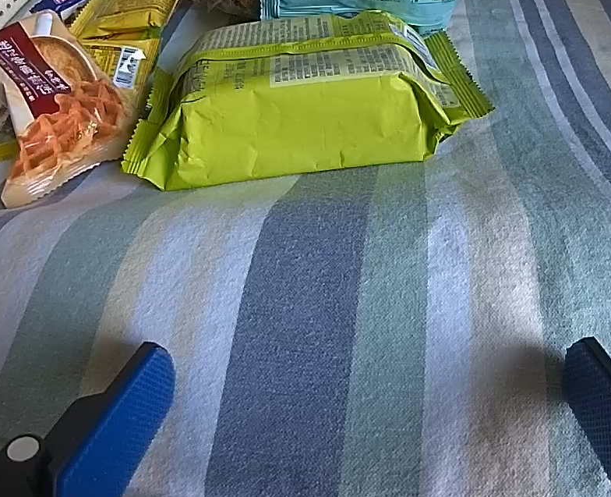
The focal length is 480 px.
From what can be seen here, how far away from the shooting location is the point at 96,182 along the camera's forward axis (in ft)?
0.640

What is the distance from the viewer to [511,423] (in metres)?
0.102

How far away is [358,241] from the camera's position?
137mm

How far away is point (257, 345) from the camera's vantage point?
123mm

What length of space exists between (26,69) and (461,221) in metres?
0.190

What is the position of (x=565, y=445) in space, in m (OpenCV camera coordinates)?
(0.061, 0.049, 0.097)

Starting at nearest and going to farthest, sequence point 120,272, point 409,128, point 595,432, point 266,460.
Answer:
point 595,432 < point 266,460 < point 120,272 < point 409,128

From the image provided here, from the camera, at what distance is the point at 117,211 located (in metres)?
0.163

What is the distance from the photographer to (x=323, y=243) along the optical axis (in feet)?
0.453

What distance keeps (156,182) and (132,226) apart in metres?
0.037

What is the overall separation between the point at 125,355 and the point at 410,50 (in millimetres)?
155

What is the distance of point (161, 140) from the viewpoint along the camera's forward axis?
0.180 meters

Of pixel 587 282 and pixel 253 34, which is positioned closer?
pixel 587 282

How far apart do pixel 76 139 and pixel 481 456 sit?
0.630 ft

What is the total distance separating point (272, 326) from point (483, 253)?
0.202 ft

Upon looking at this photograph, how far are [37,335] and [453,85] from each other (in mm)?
186

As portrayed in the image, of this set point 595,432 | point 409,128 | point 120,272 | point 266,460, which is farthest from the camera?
point 409,128

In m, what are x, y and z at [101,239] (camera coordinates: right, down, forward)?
(-0.068, -0.002, 0.151)

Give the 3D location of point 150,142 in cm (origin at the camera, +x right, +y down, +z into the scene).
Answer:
(-6.7, -4.3, 19.3)

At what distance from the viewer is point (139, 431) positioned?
3.90 inches

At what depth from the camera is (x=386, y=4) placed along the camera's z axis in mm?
196

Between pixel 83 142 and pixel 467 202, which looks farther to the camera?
pixel 83 142

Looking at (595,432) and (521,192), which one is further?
(521,192)
